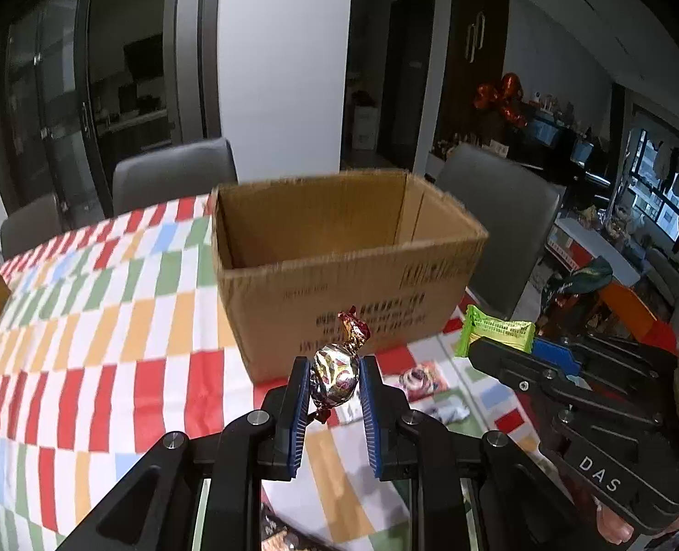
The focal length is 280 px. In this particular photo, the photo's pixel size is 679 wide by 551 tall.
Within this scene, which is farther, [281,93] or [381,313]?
[281,93]

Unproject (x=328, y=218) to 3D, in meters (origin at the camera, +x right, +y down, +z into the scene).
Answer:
(-0.013, -0.069, 0.334)

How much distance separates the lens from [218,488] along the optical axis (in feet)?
0.16

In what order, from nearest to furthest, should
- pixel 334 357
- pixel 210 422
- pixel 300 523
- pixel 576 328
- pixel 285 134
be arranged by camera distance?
pixel 334 357, pixel 300 523, pixel 210 422, pixel 576 328, pixel 285 134

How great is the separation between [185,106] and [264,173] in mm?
595

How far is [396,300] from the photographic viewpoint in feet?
0.79

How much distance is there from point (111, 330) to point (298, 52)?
51.26 inches

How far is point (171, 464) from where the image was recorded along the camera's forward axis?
0.171ft

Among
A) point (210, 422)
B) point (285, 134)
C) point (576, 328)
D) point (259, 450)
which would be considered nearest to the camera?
point (259, 450)

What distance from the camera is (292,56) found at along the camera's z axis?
3.238 feet

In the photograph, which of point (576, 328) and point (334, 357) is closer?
point (334, 357)

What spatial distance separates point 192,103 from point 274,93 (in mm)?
424

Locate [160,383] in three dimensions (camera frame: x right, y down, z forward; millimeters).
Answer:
(-199, 117, 250)

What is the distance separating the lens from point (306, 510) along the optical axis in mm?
175

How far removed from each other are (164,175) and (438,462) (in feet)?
2.69

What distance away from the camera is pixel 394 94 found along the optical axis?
2.82 metres

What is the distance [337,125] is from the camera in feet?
4.25

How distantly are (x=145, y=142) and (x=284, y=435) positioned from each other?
3637 mm

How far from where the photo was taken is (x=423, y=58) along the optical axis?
6.851 feet

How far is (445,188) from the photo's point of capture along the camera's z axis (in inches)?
30.52

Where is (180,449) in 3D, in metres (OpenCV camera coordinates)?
(-0.045, 0.048, 0.059)

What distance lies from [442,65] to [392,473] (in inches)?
107.54

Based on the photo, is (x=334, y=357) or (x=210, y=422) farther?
(x=210, y=422)
